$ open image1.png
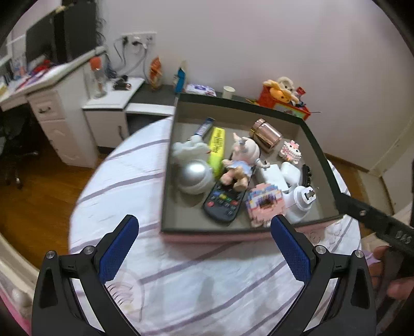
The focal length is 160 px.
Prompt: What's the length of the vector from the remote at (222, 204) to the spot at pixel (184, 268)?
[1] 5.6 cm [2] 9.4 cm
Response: [2] 9.4 cm

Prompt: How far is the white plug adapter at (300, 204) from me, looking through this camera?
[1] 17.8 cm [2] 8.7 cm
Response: [1] 17.8 cm

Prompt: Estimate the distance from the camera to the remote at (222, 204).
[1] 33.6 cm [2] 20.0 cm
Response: [2] 20.0 cm

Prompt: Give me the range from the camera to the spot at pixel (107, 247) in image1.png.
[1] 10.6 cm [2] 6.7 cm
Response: [2] 6.7 cm

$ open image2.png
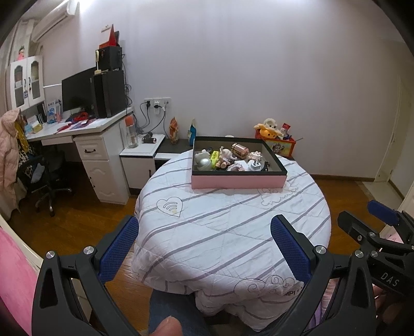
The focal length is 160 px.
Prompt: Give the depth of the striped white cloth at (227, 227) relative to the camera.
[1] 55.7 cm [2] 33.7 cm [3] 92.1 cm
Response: [2] 33.7 cm

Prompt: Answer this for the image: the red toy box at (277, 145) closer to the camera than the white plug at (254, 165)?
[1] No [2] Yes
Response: [1] No

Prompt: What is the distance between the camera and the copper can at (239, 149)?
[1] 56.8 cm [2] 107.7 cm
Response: [1] 56.8 cm

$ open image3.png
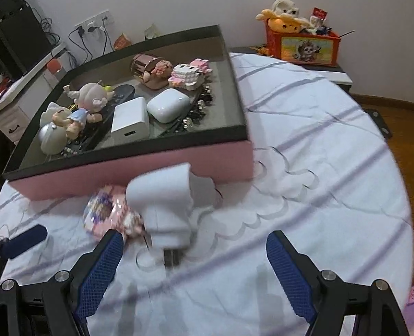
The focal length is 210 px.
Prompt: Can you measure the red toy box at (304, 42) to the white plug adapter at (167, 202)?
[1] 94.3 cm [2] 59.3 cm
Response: [1] 94.3 cm

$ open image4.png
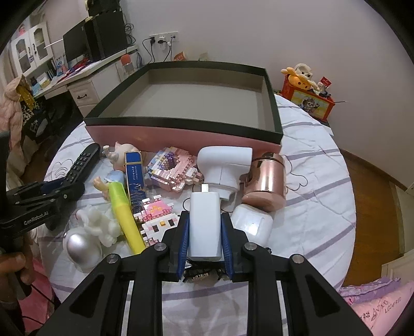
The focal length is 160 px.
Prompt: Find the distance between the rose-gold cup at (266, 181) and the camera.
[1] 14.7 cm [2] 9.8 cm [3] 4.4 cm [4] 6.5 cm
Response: [1] 14.7 cm

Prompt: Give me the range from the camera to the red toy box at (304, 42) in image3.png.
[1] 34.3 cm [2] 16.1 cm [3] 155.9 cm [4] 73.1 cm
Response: [4] 73.1 cm

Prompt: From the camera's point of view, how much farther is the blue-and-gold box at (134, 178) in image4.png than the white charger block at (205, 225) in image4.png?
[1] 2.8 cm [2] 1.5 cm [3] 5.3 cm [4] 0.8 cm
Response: [3] 5.3 cm

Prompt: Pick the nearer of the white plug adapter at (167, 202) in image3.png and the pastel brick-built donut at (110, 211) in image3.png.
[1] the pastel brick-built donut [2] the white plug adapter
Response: [2] the white plug adapter

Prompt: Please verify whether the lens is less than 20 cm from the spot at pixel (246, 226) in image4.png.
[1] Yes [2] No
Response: [1] Yes

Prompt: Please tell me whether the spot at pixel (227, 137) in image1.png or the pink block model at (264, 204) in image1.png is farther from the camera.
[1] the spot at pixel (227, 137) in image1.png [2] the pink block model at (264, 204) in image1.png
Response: [1] the spot at pixel (227, 137) in image1.png

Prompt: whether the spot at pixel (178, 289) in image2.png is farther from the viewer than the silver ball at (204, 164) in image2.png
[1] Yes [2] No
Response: [2] No

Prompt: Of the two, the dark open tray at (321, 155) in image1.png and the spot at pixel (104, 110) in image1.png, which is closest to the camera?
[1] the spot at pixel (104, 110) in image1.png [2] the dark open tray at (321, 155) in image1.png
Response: [2] the dark open tray at (321, 155) in image1.png

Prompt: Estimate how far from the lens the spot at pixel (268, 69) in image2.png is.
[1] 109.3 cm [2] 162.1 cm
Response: [1] 109.3 cm

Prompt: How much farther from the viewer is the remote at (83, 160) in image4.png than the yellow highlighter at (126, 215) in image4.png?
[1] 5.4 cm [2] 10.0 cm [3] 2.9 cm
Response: [1] 5.4 cm

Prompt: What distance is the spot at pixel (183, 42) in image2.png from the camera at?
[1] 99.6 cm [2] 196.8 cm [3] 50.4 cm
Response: [1] 99.6 cm

